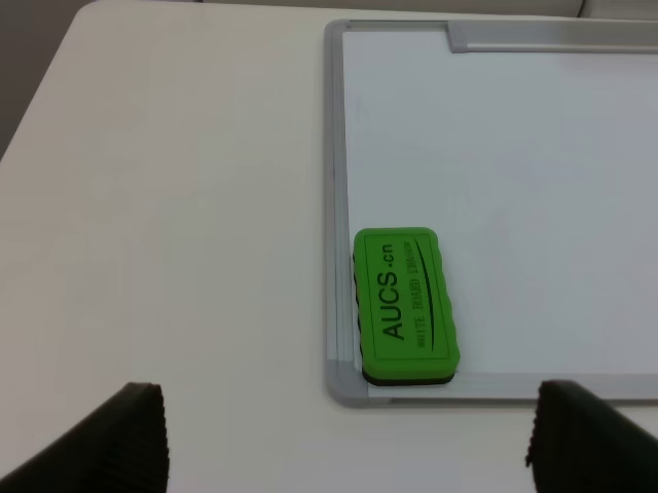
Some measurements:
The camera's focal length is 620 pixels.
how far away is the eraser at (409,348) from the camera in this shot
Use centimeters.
It's about 35.6 cm away.
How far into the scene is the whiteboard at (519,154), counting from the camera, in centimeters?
That's 49.2 cm.
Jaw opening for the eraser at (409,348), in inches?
Probably around 2.1 in.
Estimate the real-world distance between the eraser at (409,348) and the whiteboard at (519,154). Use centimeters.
The distance is about 21.4 cm.
